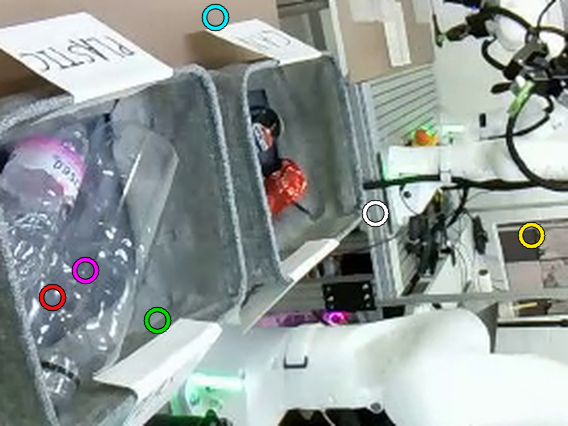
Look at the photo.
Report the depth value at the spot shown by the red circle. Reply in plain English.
Roughly 57.2 centimeters from the viewpoint.

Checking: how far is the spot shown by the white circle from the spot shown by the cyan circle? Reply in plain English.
The distance is about 121.7 centimeters.

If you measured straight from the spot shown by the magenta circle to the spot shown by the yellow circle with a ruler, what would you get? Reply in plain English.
The distance is about 244.1 centimeters.

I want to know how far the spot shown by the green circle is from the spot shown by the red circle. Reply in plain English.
Close to 12.8 centimeters.

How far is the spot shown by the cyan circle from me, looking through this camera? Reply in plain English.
Roughly 87.6 centimeters.

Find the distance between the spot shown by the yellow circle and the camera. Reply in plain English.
Roughly 278.0 centimeters.

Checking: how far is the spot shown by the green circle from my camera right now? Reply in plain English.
Approximately 67.5 centimeters.

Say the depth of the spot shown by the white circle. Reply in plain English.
About 202.4 centimeters from the camera.

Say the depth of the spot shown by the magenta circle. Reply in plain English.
The depth is 61.3 centimeters.

